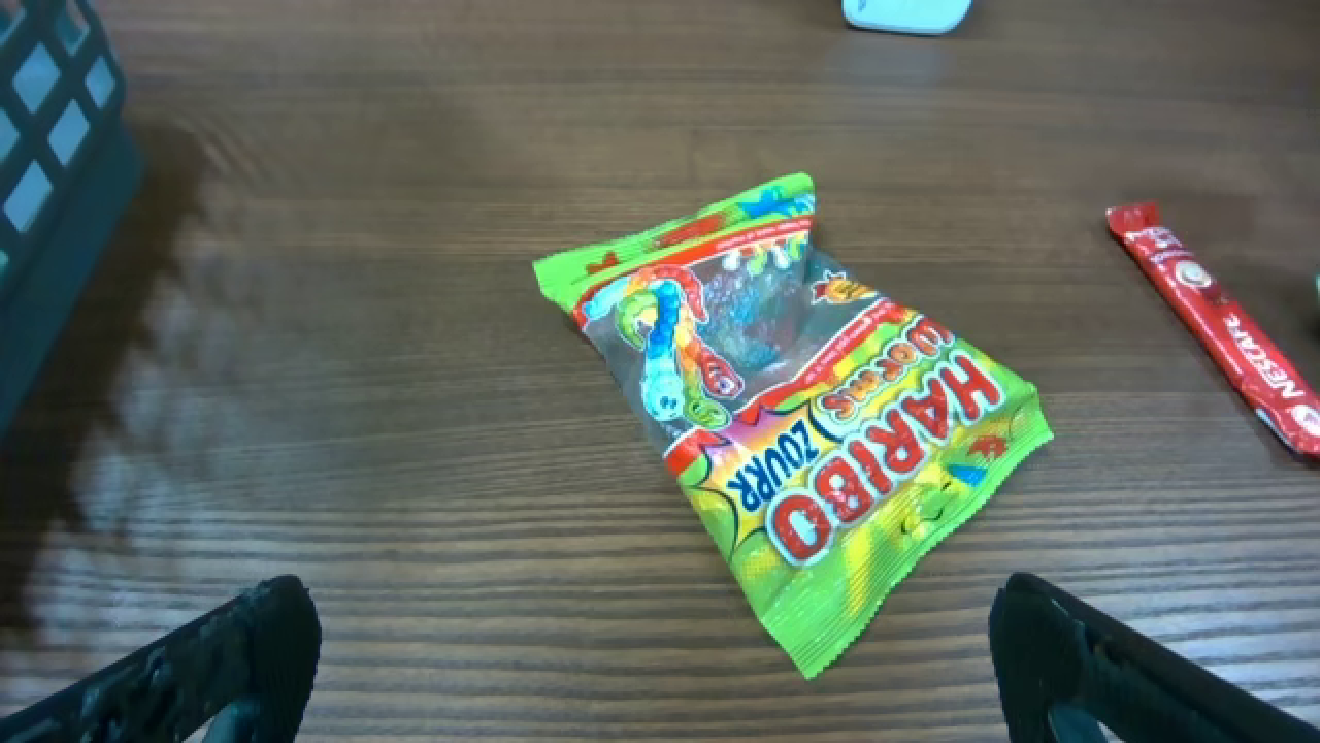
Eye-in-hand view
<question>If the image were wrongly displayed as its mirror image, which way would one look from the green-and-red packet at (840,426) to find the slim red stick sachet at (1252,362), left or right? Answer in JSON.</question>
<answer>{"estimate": "left"}</answer>
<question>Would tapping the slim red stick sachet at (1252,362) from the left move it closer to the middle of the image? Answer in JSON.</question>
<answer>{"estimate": "no"}</answer>
